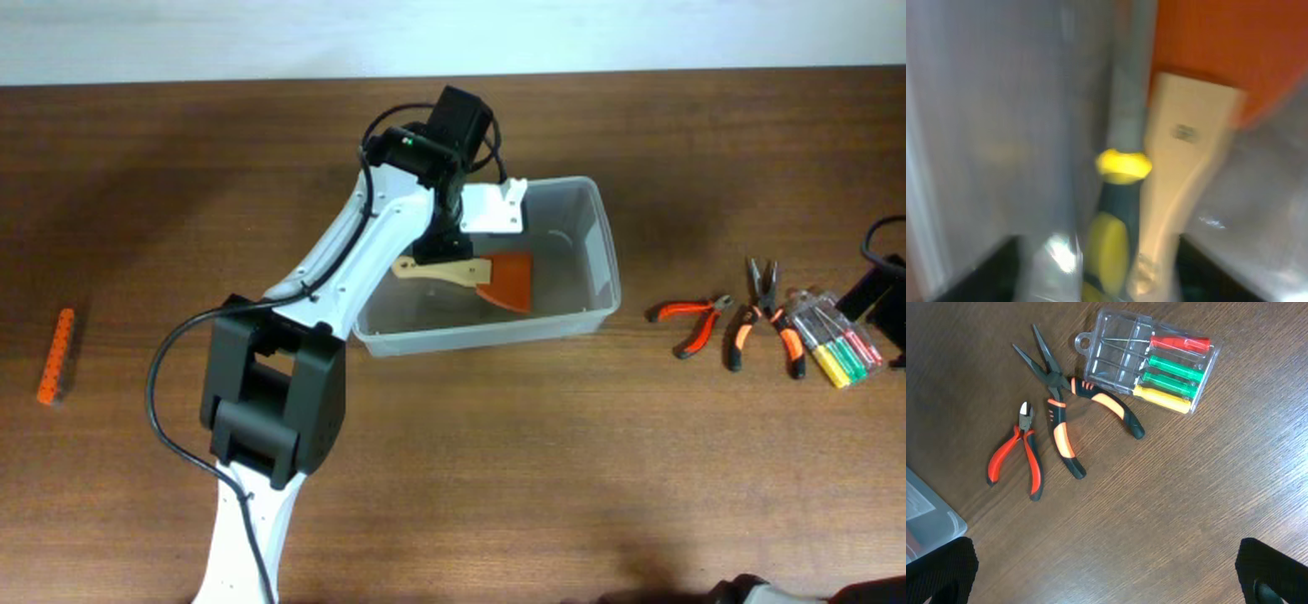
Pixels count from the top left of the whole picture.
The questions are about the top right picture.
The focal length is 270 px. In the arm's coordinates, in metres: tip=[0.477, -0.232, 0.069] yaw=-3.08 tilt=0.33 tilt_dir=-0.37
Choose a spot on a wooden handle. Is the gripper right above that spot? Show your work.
Wooden handle: at (1187, 159)
Going straight down, the gripper lands at: (1128, 187)
Offset right in the picture ≈ 0.028 m
Offset up in the picture ≈ 0.016 m
Picture right, in the arm's axes = (cos(yaw), sin(yaw)) = (cos(-3.08), sin(-3.08)) = (-0.998, -0.062)
Picture up, in the arm's axes = (-sin(yaw), cos(yaw)) = (0.062, -0.998)
Move = offset right * picture right + offset up * picture up = 0.028 * (-0.998, -0.062) + 0.016 * (0.062, -0.998) = (-0.027, -0.018) m
Target = tip + move = (0.477, -0.232) + (-0.027, -0.018) = (0.450, -0.250) m
Length of the move = sqrt((-0.027)^2 + (-0.018)^2) = 0.032 m
Lined up (within 0.02 m)? 0.032 >= 0.02, so no
